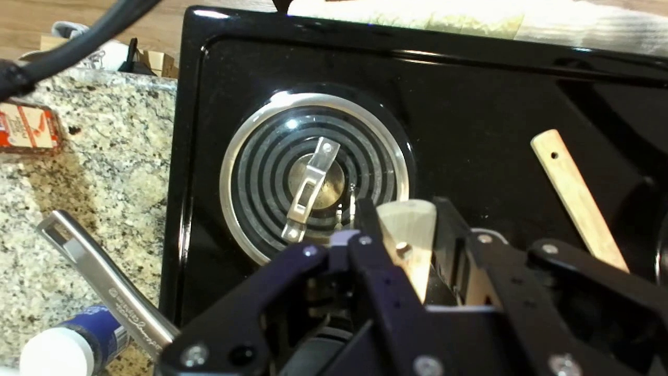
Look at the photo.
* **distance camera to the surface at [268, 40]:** 359 millimeters
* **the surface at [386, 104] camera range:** 363 millimeters
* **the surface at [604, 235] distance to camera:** 351 millimeters
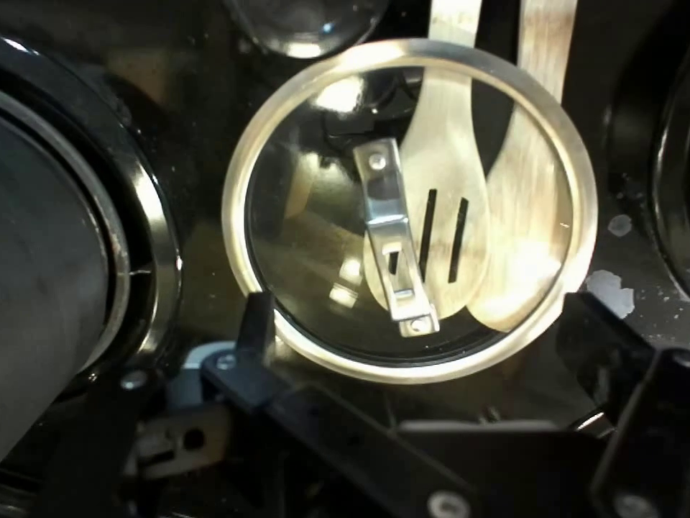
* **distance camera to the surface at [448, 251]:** 262 millimeters
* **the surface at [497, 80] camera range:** 224 millimeters
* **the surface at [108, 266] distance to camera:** 270 millimeters
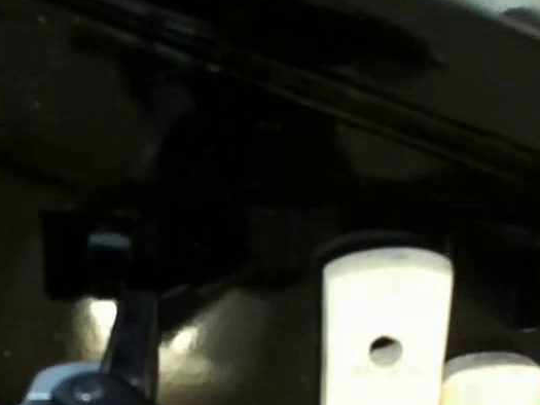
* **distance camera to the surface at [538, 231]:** 169 millimeters
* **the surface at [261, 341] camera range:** 170 millimeters
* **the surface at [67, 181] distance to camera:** 155 millimeters
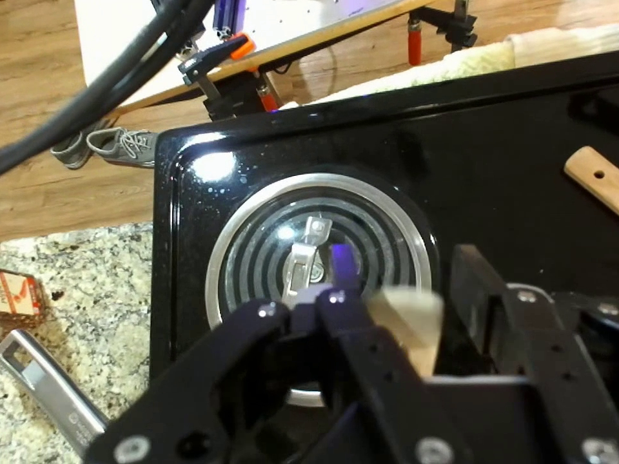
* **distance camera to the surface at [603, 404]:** 79 millimeters
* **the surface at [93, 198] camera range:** 1497 millimeters
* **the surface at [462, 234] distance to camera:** 362 millimeters
